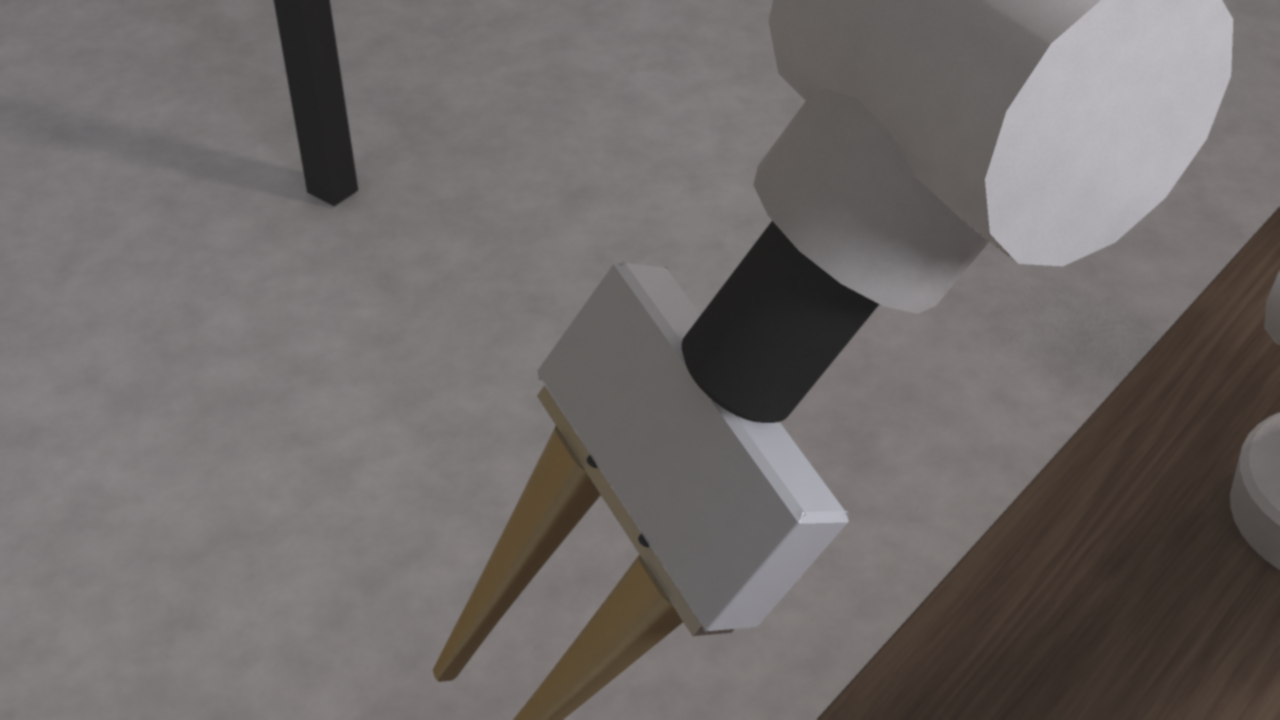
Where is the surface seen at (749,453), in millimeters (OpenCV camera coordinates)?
(33, 28, 551)

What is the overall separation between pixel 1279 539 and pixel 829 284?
1.636ft

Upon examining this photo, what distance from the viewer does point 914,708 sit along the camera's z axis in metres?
0.889

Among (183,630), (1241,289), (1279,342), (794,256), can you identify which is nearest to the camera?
(794,256)

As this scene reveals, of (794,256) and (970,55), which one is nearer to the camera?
(970,55)

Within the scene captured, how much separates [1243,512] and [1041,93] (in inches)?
22.15

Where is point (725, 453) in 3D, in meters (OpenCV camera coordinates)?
(0.026, 0.028, 0.558)

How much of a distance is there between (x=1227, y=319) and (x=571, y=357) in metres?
0.619

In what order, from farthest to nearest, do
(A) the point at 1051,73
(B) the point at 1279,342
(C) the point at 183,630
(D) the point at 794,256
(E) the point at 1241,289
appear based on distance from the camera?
(C) the point at 183,630 → (E) the point at 1241,289 → (B) the point at 1279,342 → (D) the point at 794,256 → (A) the point at 1051,73

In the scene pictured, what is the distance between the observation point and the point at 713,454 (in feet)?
1.841

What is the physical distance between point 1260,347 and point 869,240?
0.646 m

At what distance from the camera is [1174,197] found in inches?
88.11

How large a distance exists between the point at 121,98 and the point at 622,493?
2028 millimetres

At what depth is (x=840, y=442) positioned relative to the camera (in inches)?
75.99

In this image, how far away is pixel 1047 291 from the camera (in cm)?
210.9

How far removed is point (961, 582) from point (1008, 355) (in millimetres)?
1111

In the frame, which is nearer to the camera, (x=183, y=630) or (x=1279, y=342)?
(x=1279, y=342)

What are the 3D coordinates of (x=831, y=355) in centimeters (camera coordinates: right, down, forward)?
(5.7, -0.1, 55.1)

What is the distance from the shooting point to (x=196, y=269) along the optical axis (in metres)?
2.176

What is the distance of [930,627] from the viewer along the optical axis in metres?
0.927

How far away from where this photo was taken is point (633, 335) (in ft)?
1.925

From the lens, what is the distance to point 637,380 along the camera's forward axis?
58.5 cm
